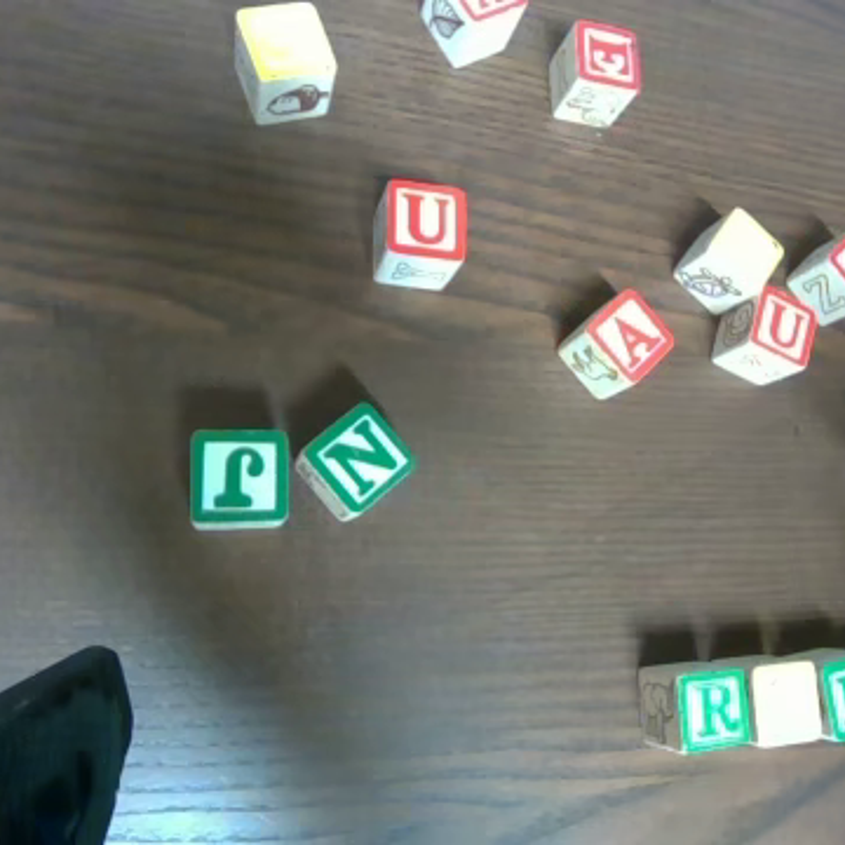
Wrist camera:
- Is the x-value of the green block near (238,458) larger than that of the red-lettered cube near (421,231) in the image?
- no
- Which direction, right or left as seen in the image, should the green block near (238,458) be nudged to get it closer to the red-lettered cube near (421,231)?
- right
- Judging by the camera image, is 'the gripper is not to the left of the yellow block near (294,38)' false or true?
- true
